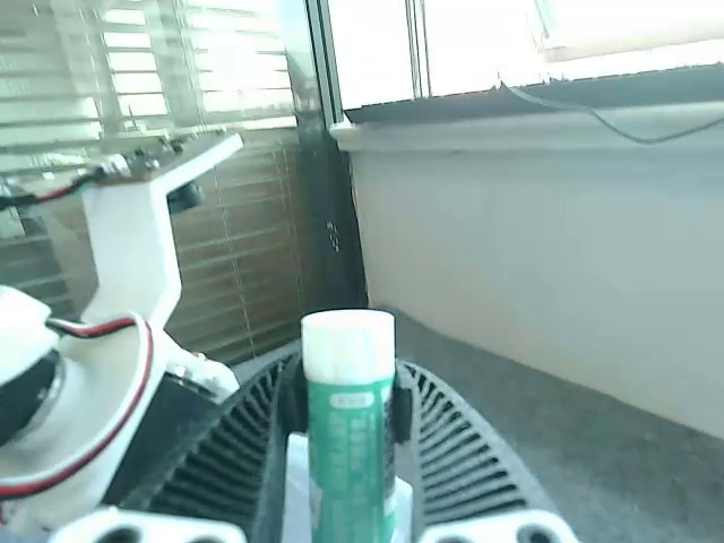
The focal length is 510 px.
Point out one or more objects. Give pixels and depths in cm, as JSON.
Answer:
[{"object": "glue stick", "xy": [347, 419], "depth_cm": 11.1}]

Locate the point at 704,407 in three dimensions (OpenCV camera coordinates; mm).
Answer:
(281, 116, 437)

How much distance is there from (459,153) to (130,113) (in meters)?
0.403

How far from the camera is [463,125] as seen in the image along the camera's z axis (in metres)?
0.537

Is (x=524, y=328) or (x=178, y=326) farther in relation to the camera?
(x=178, y=326)

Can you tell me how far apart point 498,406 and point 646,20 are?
680 millimetres

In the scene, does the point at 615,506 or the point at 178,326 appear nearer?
the point at 615,506

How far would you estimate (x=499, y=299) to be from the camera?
0.591 meters

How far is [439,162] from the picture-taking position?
24.10 inches

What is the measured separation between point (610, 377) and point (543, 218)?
16.9cm

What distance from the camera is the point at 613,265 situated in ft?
1.547

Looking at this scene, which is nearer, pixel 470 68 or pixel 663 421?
pixel 663 421

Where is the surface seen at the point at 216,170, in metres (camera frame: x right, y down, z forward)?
(-0.217, -0.140, 0.699)

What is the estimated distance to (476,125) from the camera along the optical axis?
1.717 feet

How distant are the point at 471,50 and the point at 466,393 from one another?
2.085 feet

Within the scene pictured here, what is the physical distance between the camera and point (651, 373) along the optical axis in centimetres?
46.7

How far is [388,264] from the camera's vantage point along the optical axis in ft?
2.463

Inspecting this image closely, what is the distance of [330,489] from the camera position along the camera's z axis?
0.369ft
